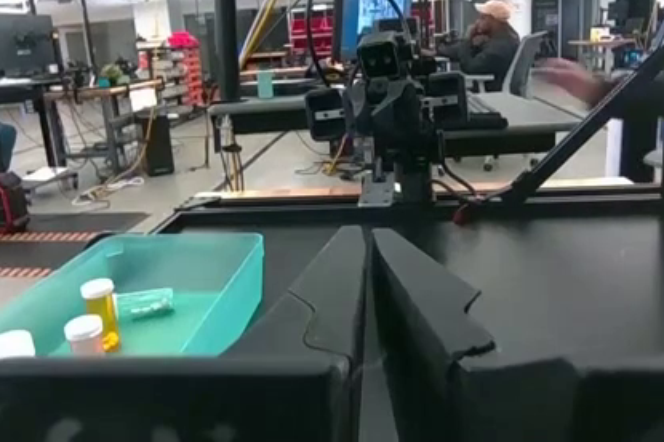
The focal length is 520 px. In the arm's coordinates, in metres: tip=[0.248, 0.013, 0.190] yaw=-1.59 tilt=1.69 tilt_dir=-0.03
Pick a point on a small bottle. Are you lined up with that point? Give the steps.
Small bottle: pixel (98, 300)
Where the gripper would land if it went straight down: below the image
Error right in the image ≈ -0.215 m
Error up in the image ≈ 0.297 m
Image right, in the arm's axes = (cos(yaw), sin(yaw)) = (cos(-1.59), sin(-1.59)) = (-0.019, -1.000)
Image up, in the arm's axes = (-sin(yaw), cos(yaw)) = (1.000, -0.019)
Move = error right · image right + error up · image up = -0.215 · (-0.019, -1.000) + 0.297 · (1.000, -0.019) = (0.301, 0.209) m
Target = tip + move = (0.248, 0.013) + (0.301, 0.209) = (0.549, 0.222) m
Length of the move = √(0.301² + 0.209²) = 0.366 m
Lined up (within 0.02 m)? 0.366 ≥ 0.02, so no
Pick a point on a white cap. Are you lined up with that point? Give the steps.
White cap: pixel (8, 345)
Where the gripper would land if it went straight down: below the image
Error right in the image ≈ -0.257 m
Error up in the image ≈ 0.236 m
Image right, in the arm's axes = (cos(yaw), sin(yaw)) = (cos(-1.59), sin(-1.59)) = (-0.019, -1.000)
Image up, in the arm's axes = (-sin(yaw), cos(yaw)) = (1.000, -0.019)
Move = error right · image right + error up · image up = -0.257 · (-0.019, -1.000) + 0.236 · (1.000, -0.019) = (0.241, 0.253) m
Target = tip + move = (0.248, 0.013) + (0.241, 0.253) = (0.489, 0.266) m
Length of the move = √(0.241² + 0.253²) = 0.349 m
Lined up (within 0.02 m)? 0.349 ≥ 0.02, so no
